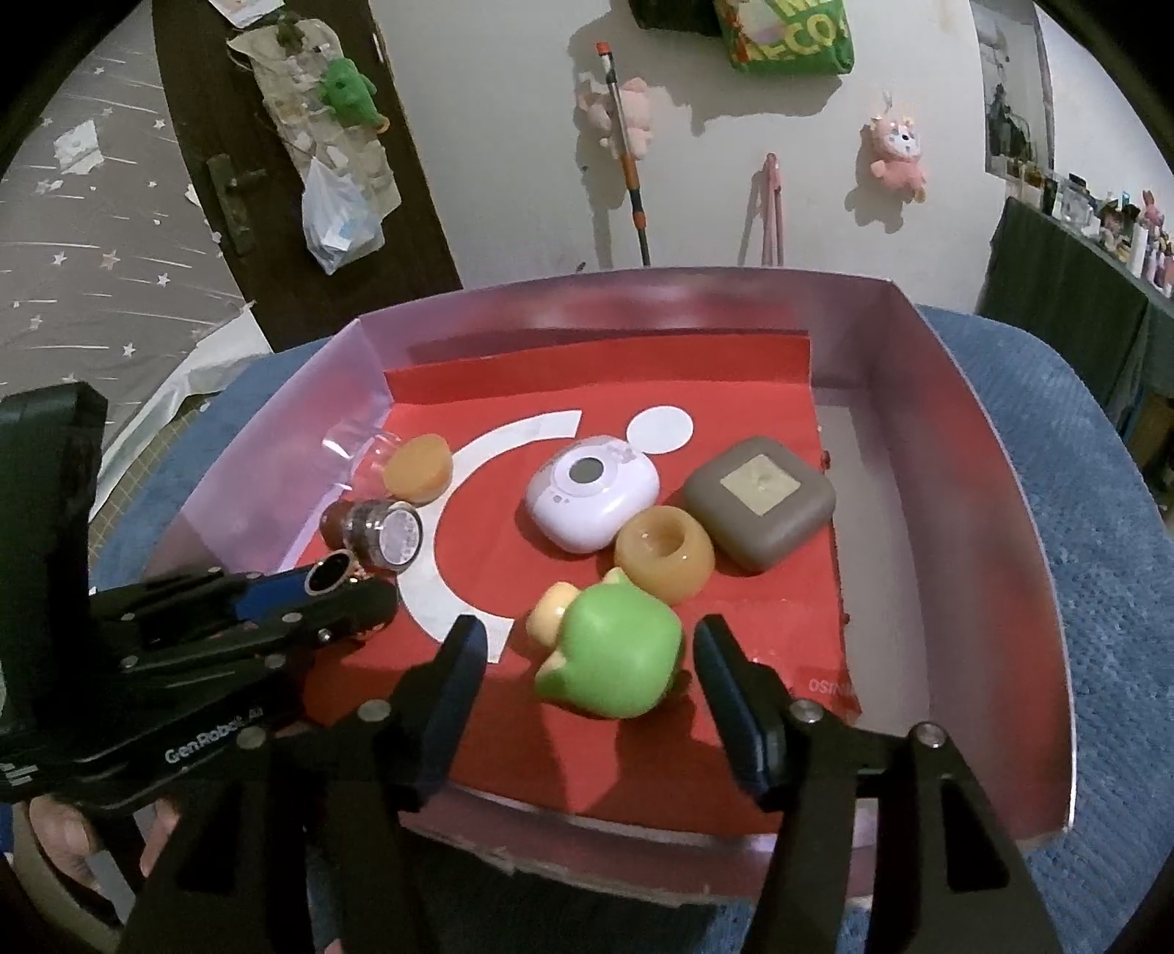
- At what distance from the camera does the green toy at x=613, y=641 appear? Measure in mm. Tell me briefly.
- Roughly 116 mm.
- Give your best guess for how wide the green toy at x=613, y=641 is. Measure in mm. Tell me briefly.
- 37 mm wide.
